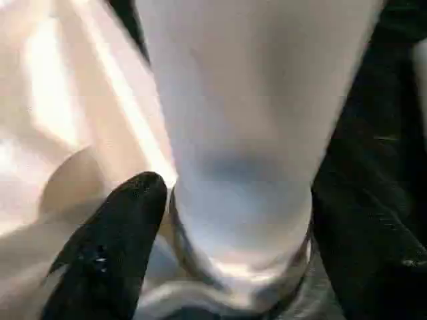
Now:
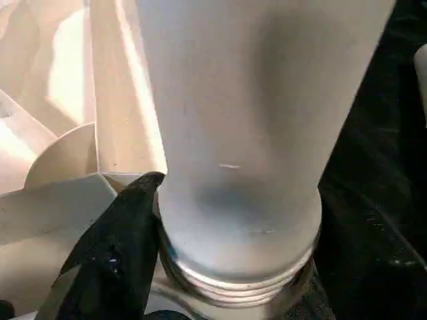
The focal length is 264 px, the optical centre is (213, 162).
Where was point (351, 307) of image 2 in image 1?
on the gripper
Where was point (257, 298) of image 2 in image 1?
out of view
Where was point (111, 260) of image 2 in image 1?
on the gripper
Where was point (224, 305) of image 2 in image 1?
out of view
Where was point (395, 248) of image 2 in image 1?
on the gripper
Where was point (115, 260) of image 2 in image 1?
on the gripper
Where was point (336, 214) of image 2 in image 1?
on the gripper
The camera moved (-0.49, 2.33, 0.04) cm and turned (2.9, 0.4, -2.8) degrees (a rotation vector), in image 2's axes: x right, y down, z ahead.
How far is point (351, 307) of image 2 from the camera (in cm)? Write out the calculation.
Match in image 1: it moves with the camera, so can't triangulate
Estimated depth ~ 6.9 cm
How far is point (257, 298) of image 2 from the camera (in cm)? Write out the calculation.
Match in image 1: out of view, so can't triangulate
Estimated depth ~ 8.0 cm
